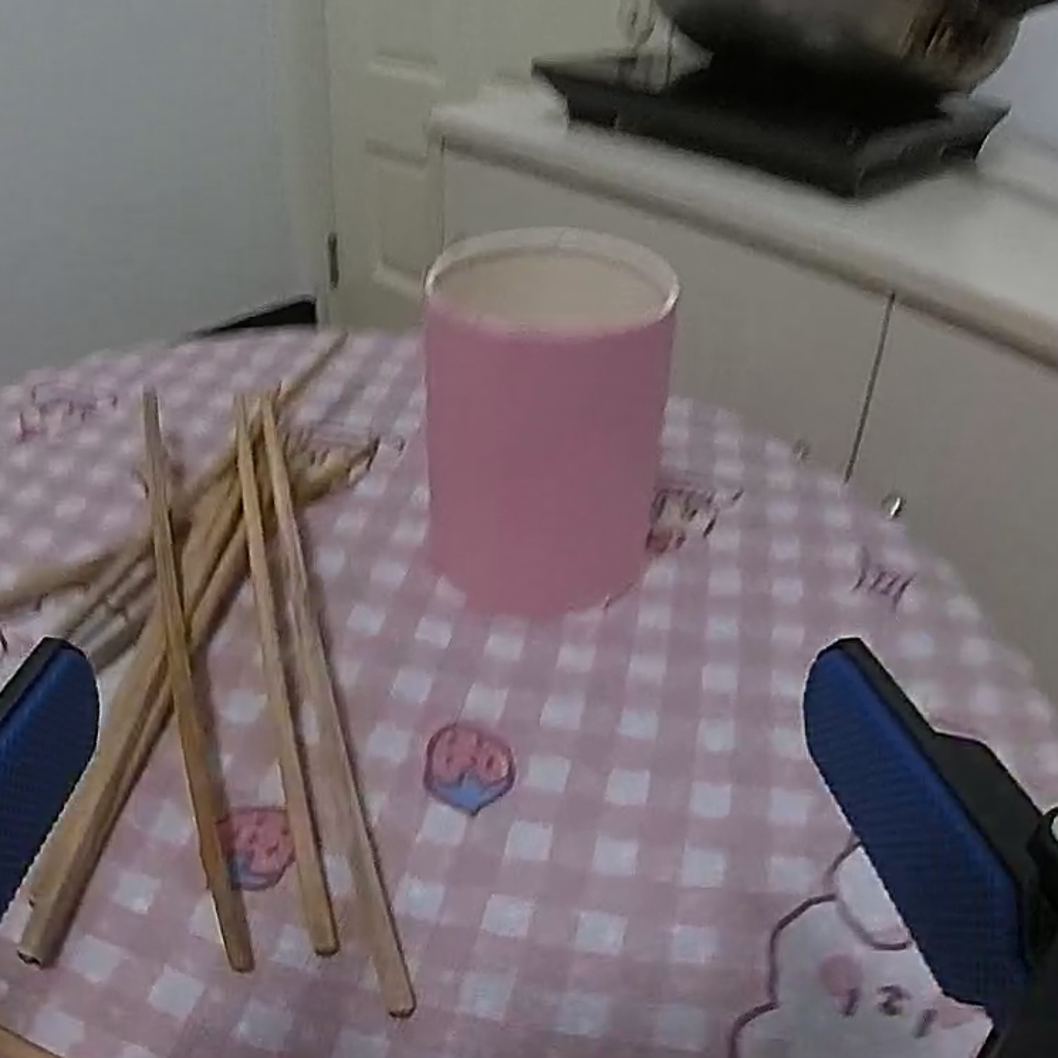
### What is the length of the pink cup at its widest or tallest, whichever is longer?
I make the pink cup about 5.4 inches.

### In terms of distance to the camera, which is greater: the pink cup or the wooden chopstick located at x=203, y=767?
Looks like the pink cup.

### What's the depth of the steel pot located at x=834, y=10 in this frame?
It's about 19.8 inches away.

